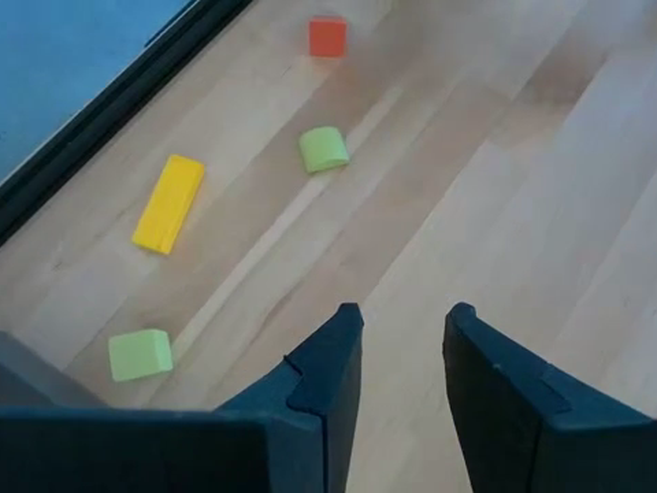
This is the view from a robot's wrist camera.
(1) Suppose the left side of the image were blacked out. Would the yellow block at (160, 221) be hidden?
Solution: Yes.
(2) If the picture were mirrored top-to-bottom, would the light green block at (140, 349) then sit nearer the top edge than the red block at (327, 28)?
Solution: Yes.
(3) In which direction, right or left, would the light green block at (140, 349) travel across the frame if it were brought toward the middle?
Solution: Right.
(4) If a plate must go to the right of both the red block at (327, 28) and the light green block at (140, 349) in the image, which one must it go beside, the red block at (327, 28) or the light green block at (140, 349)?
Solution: The red block.
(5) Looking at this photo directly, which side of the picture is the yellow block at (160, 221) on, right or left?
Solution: Left.
